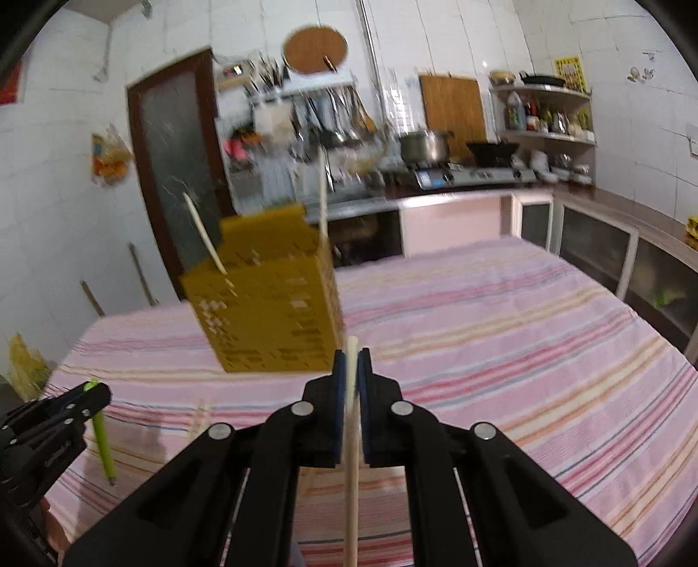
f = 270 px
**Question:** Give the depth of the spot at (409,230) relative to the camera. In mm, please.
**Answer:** approximately 1086mm

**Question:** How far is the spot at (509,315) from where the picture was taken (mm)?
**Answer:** approximately 301mm

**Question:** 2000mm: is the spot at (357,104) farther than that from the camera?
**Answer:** no

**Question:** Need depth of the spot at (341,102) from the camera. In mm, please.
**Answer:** approximately 1221mm

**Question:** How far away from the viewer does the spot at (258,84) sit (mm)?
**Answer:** approximately 1111mm

